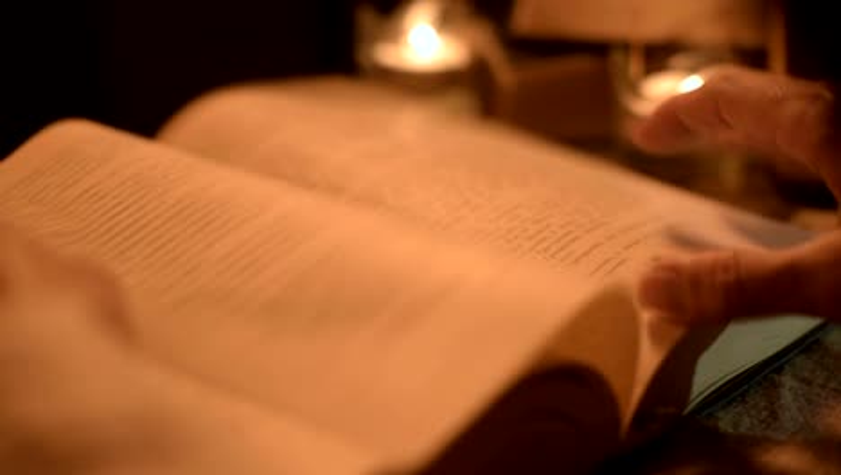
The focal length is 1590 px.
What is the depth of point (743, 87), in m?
0.55
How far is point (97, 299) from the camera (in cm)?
48.0
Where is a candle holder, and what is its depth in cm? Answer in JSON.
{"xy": [658, 76], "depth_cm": 73.9}
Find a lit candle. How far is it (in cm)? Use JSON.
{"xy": [662, 89], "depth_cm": 72.9}
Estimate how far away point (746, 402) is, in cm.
53.9
